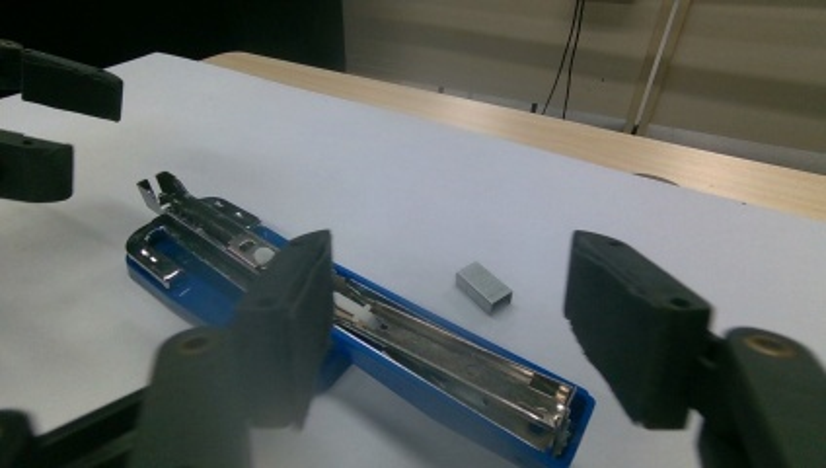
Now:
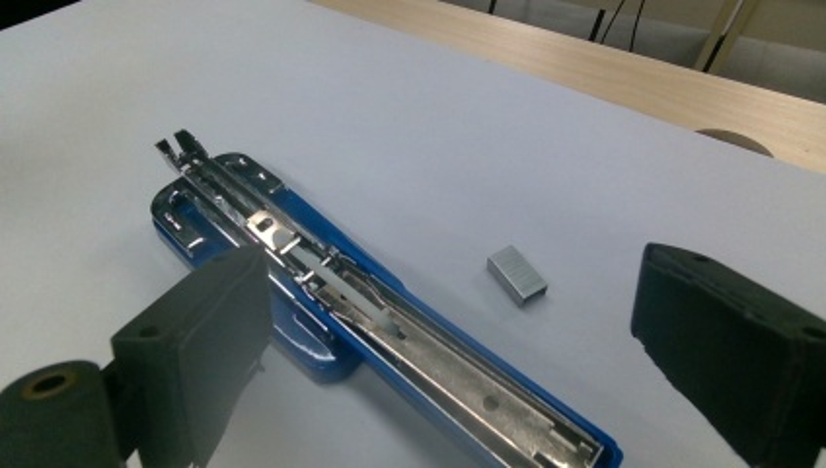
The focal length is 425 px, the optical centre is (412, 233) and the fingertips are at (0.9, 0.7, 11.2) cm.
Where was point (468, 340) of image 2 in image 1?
[447, 324]
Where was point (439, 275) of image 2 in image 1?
[412, 294]
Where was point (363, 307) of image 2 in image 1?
[346, 306]
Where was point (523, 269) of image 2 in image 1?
[489, 280]
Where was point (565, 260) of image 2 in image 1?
[525, 273]
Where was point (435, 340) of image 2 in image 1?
[415, 326]
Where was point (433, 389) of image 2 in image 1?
[418, 364]
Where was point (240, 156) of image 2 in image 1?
[217, 200]
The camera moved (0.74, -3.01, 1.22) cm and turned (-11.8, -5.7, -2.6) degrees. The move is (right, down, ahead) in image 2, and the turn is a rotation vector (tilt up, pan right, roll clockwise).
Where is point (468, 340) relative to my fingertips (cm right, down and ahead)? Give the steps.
Match in image 1: (447, 324)
Lens distortion: small
With the camera's turn undone = (447, 324) rotated by (11.8, 5.7, 2.6) degrees = (487, 238)
Disparity in y = 238 − 340 = -102 px
Pixels from centre = 238 − 233 = 5 px
Depth = (focal length × move down − pixels from centre × move ahead) / disparity = (425 × (-3.01) − 5 × 1.22) / (-102) = (-1279.25 − 6.1) / (-102) = -1285.35 / (-102) = 12.6 cm
Right of the camera = (x − centre x) × depth / focal length = (468 − 412) × 12.6 / 425 = 1.7 cm
Down from the camera = (y − centre y) × depth / focal length = (340 − 233) × 12.6 / 425 = 3.2 cm
Offset = (right, down, depth) − fingertips = (1.7, 3.2, 12.6) − (0.9, 0.7, 11.2) = (0.8, 2.5, 1.4) cm
Between the fingers? no
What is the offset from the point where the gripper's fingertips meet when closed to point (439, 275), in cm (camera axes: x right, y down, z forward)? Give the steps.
Match in image 1: (412, 294)
Lens distortion: small
With the camera's turn undone = (412, 294) rotated by (11.8, 5.7, 2.6) degrees = (454, 207)
Disparity in y = 207 − 275 = -68 px
Pixels from centre = 207 − 233 = -26 px
Depth = (focal length × move down − pixels from centre × move ahead) / disparity = (425 × (-3.01) − (-26) × 1.22) / (-68) = (-1279.25 − (-31.72)) / (-68) = -1247.53 / (-68) = 18.3 cm
Right of the camera = (x − centre x) × depth / focal length = (439 − 412) × 18.3 / 425 = 1.2 cm
Down from the camera = (y − centre y) × depth / focal length = (275 − 233) × 18.3 / 425 = 1.8 cm
Offset = (right, down, depth) − fingertips = (1.2, 1.8, 18.3) − (0.9, 0.7, 11.2) = (0.3, 1.1, 7.1) cm
Between the fingers? no
